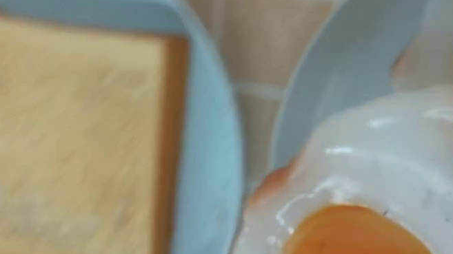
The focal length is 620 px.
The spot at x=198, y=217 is 0.0 centimeters above the table.
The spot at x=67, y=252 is 1.7 centimeters above the table.
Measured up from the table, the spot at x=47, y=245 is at 1.8 centimeters.
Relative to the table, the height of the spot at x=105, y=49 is 1.8 centimeters.
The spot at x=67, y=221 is 1.7 centimeters above the table.
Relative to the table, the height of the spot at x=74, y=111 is 1.8 centimeters.
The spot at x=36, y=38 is 1.8 centimeters above the table.
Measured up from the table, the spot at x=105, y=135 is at 1.8 centimeters.
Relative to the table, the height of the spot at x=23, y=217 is 1.8 centimeters.
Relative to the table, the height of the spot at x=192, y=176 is 0.0 centimeters.
